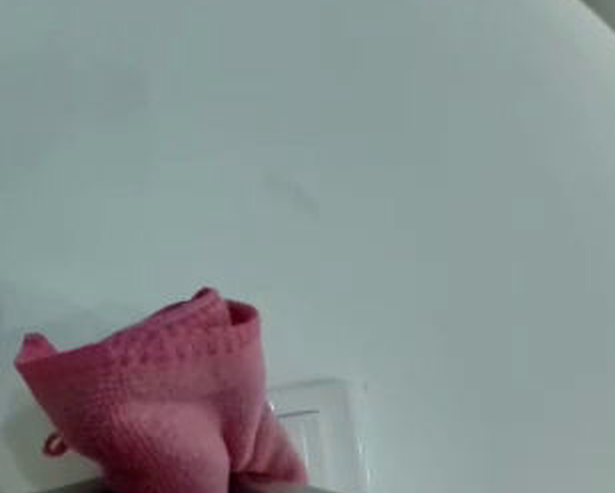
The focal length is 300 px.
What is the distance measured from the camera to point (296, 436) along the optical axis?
0.10 meters

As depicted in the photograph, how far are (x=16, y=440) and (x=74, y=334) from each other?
58 mm

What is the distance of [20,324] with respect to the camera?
92mm

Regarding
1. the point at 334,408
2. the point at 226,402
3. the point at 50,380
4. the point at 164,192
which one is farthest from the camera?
the point at 164,192

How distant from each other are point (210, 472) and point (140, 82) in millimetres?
213

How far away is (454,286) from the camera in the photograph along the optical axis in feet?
0.50

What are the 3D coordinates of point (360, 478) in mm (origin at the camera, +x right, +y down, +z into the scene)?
(27, 87, 102)

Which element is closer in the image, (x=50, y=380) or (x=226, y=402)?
(x=50, y=380)

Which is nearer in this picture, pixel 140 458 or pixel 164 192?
pixel 140 458

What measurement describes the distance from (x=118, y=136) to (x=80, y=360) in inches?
5.47

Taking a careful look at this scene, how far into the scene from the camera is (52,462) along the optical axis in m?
0.07

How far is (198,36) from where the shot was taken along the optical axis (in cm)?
19.8

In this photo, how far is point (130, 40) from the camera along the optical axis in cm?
18.8

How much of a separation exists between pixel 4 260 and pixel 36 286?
2.8 centimetres

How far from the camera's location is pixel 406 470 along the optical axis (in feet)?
0.36

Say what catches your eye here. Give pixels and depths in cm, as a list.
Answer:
- switch [330, 424]: 10.8 cm
- pink cloth [162, 416]: 6.1 cm

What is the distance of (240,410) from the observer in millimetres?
78

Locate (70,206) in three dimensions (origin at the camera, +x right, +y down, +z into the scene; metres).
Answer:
(-0.115, -0.026, 0.123)
